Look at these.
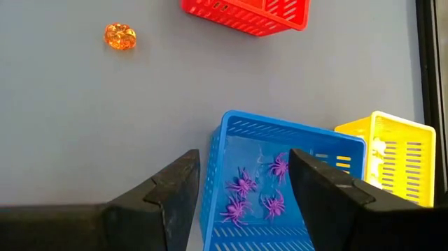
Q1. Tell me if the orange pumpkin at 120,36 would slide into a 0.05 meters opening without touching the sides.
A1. Yes.

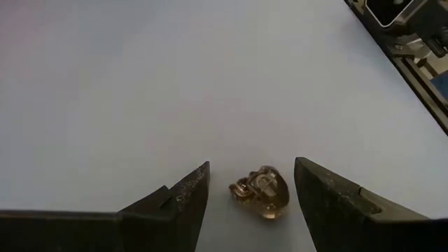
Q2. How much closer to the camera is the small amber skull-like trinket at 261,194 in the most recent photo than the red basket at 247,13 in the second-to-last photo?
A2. 0.093 meters.

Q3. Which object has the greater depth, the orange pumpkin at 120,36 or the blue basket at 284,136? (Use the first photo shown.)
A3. The blue basket.

